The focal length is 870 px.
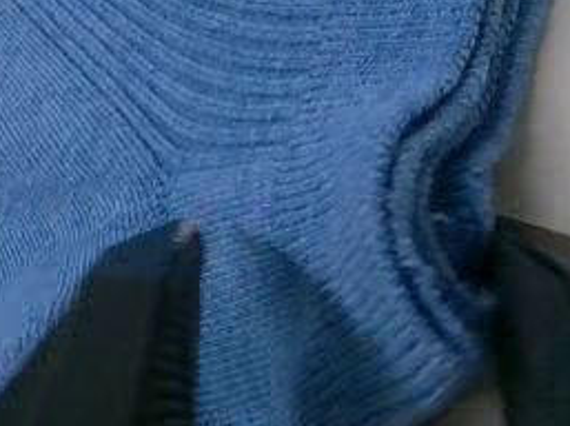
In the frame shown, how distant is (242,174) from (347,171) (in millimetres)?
22

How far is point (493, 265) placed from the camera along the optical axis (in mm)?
92

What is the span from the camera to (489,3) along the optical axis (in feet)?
0.330

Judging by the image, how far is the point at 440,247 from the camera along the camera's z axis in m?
0.092

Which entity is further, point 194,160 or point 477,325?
point 194,160

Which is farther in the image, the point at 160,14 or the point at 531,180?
the point at 160,14

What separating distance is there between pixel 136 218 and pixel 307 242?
3.7 cm

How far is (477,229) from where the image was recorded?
0.308 ft

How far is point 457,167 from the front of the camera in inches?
3.78

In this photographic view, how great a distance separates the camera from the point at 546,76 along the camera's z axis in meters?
0.107

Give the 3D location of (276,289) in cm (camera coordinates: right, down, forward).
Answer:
(-0.1, 0.9, 10.3)

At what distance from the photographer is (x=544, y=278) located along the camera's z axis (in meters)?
0.079

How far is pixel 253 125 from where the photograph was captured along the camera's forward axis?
11.7 cm

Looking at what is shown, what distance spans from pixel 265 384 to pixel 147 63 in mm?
56

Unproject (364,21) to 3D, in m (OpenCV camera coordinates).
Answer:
(0.010, -0.024, 0.108)

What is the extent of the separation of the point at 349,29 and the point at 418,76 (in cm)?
1.4

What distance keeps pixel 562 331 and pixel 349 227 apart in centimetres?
2.6

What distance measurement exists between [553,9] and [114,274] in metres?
0.066

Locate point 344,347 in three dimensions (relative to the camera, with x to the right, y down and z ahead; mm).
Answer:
(6, 14, 94)

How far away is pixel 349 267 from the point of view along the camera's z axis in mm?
93
